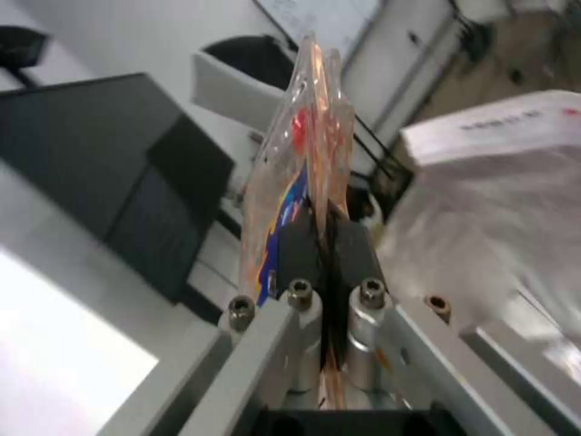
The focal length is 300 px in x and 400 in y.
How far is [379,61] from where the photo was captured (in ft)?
8.925

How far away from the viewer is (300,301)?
90mm

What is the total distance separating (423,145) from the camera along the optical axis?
34.9 centimetres

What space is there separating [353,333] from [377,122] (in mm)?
2991

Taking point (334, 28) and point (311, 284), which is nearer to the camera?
point (311, 284)

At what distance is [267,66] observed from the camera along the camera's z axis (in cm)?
162.6

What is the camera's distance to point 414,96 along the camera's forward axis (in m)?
2.780

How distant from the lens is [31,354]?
79.7 centimetres

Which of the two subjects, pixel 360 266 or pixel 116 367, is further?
pixel 116 367

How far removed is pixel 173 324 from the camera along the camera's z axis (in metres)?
0.993

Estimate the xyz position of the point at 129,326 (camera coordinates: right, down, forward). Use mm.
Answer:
(-490, 246, 878)

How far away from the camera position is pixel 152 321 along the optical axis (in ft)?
3.098

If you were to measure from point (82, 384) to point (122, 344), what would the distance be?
14.8cm

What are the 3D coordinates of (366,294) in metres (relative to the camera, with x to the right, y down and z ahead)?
(0.023, 0.018, 0.089)

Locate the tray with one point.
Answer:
(302, 158)

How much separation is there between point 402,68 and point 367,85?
1.151ft

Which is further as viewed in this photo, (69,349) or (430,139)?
(69,349)

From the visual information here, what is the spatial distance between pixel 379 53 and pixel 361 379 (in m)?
2.963
